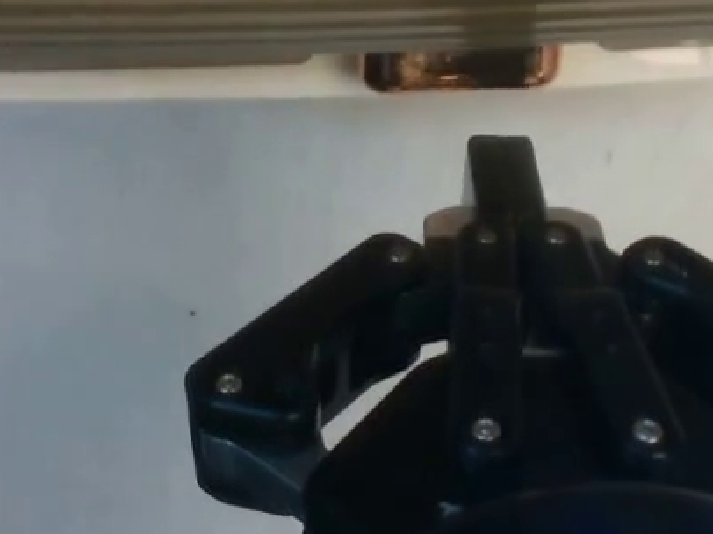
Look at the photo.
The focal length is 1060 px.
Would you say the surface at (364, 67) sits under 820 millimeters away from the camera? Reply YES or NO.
YES

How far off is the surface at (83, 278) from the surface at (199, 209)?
57 millimeters

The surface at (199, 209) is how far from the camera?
421 millimeters

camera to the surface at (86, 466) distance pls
467 millimeters

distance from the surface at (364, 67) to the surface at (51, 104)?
119 millimeters

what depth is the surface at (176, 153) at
413 millimeters

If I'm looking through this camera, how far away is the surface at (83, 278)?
434 millimeters

